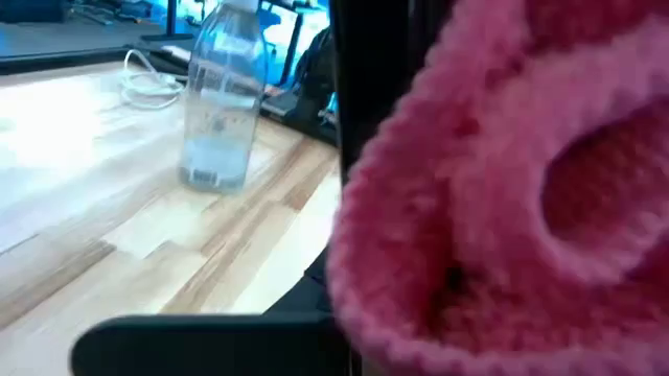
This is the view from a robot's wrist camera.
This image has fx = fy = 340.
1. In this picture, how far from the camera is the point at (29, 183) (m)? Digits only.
0.334
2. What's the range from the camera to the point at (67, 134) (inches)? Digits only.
16.6
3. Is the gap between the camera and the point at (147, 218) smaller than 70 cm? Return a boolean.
true
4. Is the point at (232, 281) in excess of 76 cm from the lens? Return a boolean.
false
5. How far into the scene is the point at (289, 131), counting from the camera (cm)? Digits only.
64.6
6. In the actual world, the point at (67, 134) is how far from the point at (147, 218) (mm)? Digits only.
195
